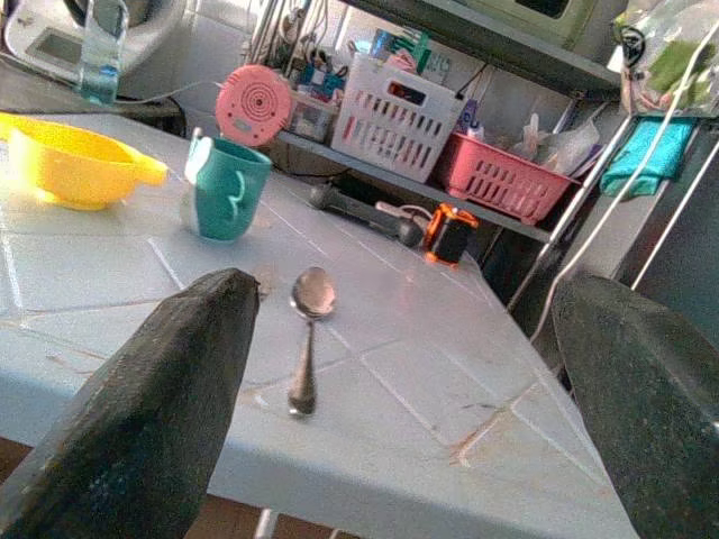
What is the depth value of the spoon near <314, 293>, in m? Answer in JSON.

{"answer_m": 0.413}

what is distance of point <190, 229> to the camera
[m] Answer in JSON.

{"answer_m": 0.475}

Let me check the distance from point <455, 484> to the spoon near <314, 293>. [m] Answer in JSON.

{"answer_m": 0.201}

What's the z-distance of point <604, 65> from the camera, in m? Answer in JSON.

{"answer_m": 1.001}

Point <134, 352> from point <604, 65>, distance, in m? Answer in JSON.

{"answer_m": 1.184}

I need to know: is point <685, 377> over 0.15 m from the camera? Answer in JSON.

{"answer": false}

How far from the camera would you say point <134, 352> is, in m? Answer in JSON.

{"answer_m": 0.066}

